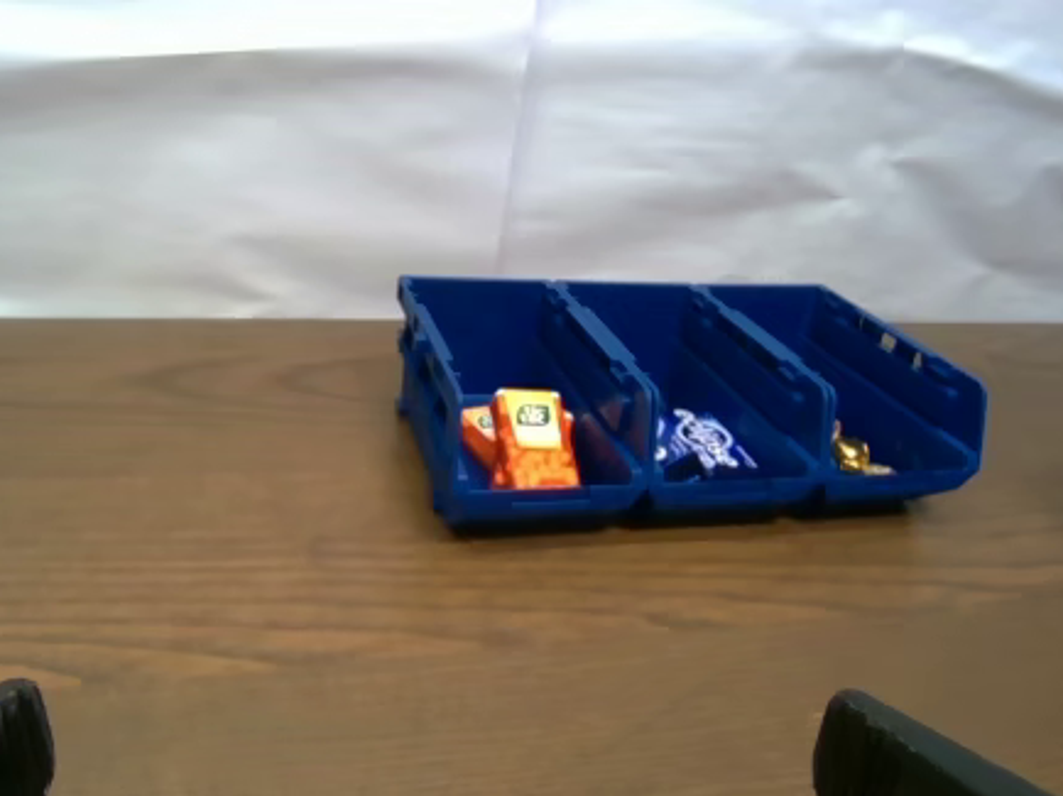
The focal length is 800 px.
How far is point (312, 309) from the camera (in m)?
0.616
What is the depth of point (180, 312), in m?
0.598
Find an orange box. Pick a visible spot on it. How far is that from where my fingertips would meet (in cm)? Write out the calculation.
Where the fingertips would meet: at (419, 736), depth ≈ 9.6 cm
Orange box: at (535, 424), depth ≈ 41.3 cm
Forward = object depth - fingertip depth = 41.3 - 9.6 = 31.7 cm
Right of the fingertips ≈ 6.1 cm
Down from the fingertips ≈ -4.5 cm
Total distance = √(forward² + right² + down²) = √(31.7² + 6.1² + (-4.5)²) = 32.6 cm
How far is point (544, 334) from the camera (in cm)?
49.2
